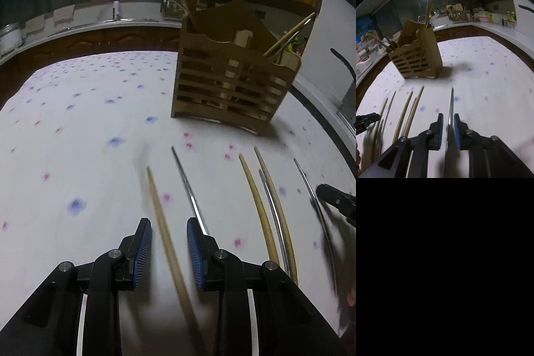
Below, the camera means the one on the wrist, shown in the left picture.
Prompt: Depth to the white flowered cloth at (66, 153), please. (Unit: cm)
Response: I'd estimate 15.5 centimeters.

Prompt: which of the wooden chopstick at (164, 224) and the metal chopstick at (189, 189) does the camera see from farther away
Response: My answer is the metal chopstick.

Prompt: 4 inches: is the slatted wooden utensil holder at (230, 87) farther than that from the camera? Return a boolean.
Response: True

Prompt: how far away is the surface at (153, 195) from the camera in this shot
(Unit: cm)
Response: Close to 14.8 centimeters.

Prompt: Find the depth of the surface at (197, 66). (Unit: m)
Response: That's 0.156 meters.

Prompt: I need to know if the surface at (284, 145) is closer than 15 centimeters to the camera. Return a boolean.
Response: False

